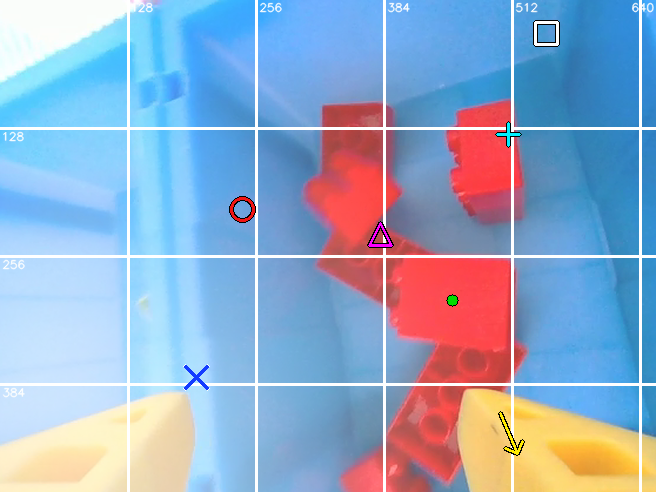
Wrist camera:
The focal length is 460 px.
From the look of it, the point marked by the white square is 0.20 metres from the camera.
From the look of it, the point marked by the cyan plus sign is 0.16 metres from the camera.
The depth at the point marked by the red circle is 0.18 metres.
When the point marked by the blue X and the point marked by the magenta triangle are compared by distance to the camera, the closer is the point marked by the blue X.
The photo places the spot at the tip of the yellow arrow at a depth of 0.07 metres.
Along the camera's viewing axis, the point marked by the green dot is 0.17 metres out.
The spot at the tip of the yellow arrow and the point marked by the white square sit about 0.19 metres from each other.
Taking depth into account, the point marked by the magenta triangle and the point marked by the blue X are 0.11 metres apart.
